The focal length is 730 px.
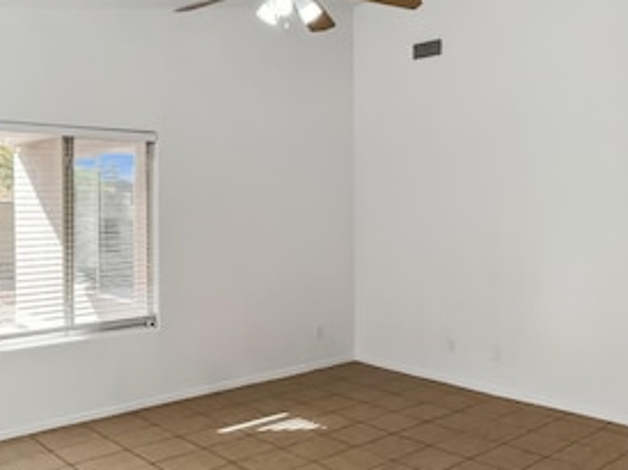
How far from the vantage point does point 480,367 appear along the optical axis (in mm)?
6006

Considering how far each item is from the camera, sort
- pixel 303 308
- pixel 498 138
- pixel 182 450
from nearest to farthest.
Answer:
pixel 182 450
pixel 498 138
pixel 303 308

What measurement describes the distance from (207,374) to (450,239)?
2.38m

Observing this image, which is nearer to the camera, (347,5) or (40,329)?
(40,329)

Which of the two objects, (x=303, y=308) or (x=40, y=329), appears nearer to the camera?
(x=40, y=329)

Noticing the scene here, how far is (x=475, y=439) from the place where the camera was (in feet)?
15.7

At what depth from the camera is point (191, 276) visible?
6286mm

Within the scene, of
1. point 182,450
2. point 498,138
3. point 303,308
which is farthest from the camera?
point 303,308

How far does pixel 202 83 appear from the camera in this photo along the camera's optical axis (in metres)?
6.38

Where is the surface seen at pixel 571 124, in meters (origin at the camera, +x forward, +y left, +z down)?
(5.27, -1.89, -0.80)

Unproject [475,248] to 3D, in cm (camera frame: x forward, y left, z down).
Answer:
(606, -137, 12)

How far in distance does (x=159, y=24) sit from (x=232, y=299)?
2.21 meters

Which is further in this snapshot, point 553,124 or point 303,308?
point 303,308

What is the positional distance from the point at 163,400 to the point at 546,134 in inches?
145

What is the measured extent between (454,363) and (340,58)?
3.09 metres

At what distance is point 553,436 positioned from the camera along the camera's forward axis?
470 centimetres

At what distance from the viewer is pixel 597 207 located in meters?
5.08

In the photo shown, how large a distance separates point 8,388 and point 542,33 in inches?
180

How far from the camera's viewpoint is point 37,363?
5524 millimetres

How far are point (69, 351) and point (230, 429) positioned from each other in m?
1.33

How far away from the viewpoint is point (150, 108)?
20.0 ft

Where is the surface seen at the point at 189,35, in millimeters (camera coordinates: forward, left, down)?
(6282, 921, -1520)

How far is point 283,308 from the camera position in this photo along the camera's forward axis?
22.4 feet
